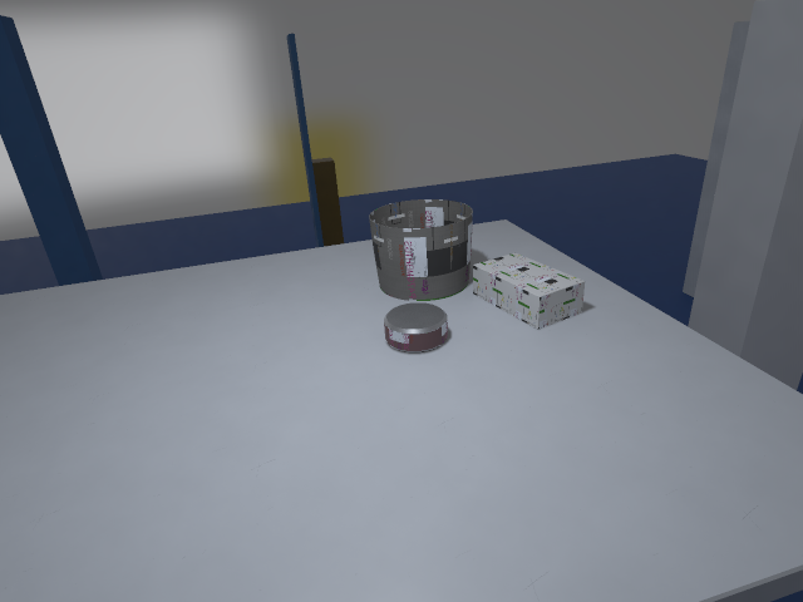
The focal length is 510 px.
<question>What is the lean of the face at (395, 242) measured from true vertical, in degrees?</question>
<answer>2</answer>
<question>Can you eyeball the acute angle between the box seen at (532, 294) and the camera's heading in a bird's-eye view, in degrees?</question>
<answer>28</answer>
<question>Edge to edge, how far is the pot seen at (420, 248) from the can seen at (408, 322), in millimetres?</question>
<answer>70</answer>
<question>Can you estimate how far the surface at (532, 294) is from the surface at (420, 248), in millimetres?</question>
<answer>176</answer>
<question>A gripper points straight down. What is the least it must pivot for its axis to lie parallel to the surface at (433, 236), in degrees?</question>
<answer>2</answer>
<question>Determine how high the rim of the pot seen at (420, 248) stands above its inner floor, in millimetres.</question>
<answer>117</answer>
